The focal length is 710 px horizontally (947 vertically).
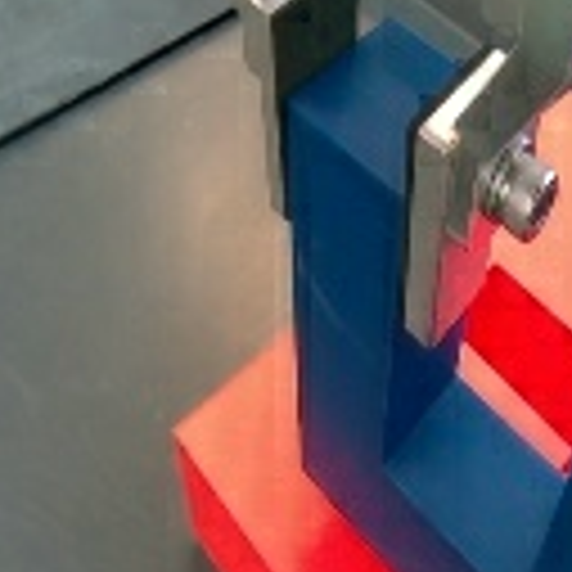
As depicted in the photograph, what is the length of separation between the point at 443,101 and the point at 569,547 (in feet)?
0.21

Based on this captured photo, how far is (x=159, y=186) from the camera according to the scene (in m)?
0.39

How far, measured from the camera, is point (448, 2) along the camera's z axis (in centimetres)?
46.9

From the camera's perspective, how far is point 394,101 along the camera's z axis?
137 mm

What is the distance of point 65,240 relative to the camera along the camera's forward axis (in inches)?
14.38

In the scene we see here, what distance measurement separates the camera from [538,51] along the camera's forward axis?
10.6cm

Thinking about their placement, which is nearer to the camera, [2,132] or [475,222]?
[475,222]

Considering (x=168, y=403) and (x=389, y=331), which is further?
(x=168, y=403)

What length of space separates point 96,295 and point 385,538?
0.665ft

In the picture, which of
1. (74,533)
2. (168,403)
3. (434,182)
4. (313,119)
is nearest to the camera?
(434,182)

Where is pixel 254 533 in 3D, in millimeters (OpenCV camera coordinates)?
(-10, 58, 216)

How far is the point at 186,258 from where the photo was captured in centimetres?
35.7

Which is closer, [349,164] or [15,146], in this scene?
[349,164]

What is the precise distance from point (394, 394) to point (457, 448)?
0.086ft

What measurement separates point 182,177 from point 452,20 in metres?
0.20

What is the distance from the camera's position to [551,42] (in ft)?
0.34

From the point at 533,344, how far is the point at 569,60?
18.9 centimetres

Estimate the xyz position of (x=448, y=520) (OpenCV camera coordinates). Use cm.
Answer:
(3.9, 4.2, 16.3)

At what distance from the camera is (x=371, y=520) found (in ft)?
0.61

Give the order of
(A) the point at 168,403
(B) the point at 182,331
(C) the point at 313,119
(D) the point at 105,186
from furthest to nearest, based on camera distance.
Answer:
(D) the point at 105,186 > (B) the point at 182,331 > (A) the point at 168,403 > (C) the point at 313,119

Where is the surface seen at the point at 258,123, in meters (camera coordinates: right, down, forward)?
(-0.015, -0.069, 0.414)

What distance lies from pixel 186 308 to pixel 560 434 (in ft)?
0.57

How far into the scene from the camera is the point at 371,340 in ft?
0.49
